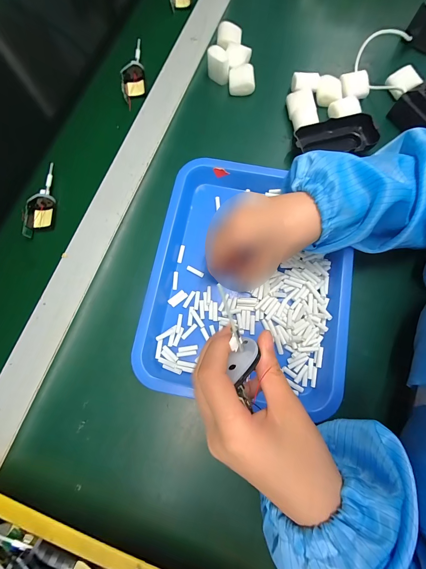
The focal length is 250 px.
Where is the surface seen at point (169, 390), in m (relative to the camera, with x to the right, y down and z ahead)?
(-0.045, 0.109, 0.259)

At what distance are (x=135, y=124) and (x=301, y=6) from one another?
398mm

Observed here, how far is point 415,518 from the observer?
160mm

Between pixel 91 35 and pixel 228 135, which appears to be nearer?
pixel 228 135

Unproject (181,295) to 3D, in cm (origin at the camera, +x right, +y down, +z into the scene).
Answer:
(-3.9, 1.3, 30.5)

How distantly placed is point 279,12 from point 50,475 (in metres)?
0.77

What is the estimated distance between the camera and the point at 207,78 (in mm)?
383

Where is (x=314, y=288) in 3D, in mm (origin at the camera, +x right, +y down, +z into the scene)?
(119, 4, 297)

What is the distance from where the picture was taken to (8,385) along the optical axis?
28.3 centimetres

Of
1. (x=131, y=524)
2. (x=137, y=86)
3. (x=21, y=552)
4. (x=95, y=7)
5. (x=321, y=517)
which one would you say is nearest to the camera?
(x=321, y=517)

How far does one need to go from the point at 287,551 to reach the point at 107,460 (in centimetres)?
19.8

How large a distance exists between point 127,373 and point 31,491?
145 mm

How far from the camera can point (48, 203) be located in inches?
13.31

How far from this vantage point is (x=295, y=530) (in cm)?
14.9

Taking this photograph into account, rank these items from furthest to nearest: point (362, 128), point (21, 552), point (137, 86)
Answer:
point (137, 86), point (362, 128), point (21, 552)

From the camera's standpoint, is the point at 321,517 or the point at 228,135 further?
the point at 228,135

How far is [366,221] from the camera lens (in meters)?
0.23

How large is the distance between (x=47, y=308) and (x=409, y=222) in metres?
0.41

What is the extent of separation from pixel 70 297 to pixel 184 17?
527mm

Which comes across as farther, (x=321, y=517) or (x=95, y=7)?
(x=95, y=7)

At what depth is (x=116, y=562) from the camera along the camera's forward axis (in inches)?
8.65

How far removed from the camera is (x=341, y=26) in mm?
435

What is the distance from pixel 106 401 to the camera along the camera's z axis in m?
0.28
